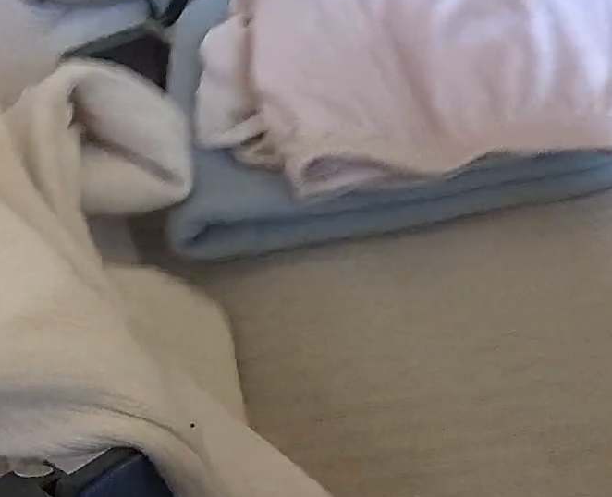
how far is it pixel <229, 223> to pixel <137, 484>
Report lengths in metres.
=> It comes to 0.197 metres.
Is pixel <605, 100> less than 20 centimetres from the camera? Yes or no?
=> No.
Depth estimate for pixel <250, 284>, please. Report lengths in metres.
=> Estimated at 0.320 metres.
